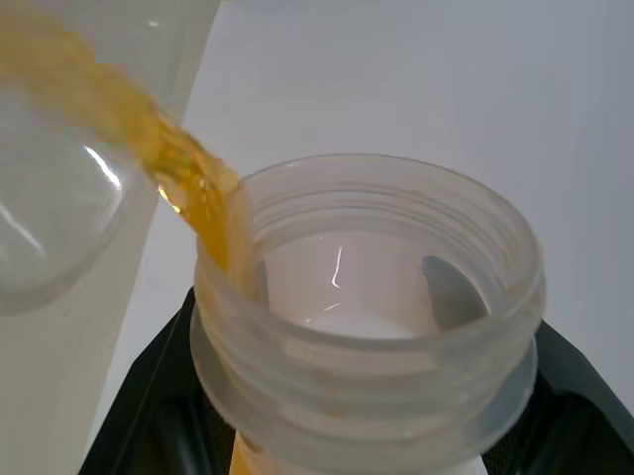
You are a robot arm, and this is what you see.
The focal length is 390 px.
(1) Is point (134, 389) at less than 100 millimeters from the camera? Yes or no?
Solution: yes
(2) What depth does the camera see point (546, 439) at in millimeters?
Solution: about 65 millimeters
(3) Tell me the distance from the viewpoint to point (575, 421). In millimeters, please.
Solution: about 63 millimeters
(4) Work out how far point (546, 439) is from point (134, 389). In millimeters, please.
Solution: about 68 millimeters
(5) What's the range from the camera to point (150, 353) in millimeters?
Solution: about 66 millimeters
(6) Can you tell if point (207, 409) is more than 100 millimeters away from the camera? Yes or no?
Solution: no
